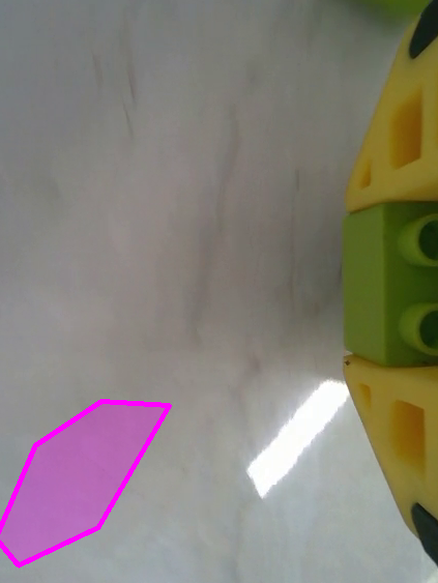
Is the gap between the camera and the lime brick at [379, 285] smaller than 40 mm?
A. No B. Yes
A
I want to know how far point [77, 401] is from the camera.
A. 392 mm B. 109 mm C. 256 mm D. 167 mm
B
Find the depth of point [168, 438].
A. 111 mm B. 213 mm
A
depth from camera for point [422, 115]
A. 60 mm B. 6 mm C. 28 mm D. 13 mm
A
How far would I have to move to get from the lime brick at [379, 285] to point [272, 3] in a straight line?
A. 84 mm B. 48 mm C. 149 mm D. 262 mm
A
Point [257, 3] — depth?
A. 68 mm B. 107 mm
B
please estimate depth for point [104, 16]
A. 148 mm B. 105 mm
B
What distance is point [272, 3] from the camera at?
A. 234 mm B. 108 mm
B
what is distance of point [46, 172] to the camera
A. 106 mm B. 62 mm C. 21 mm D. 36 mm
A
